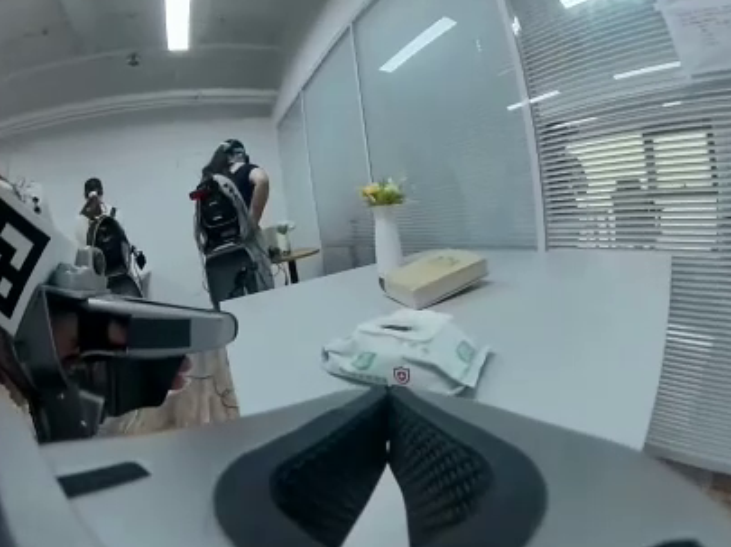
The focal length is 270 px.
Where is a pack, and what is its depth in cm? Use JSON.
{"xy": [405, 352], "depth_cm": 28.1}
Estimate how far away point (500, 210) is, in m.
1.073
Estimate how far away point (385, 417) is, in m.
0.099
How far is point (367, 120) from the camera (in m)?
1.745
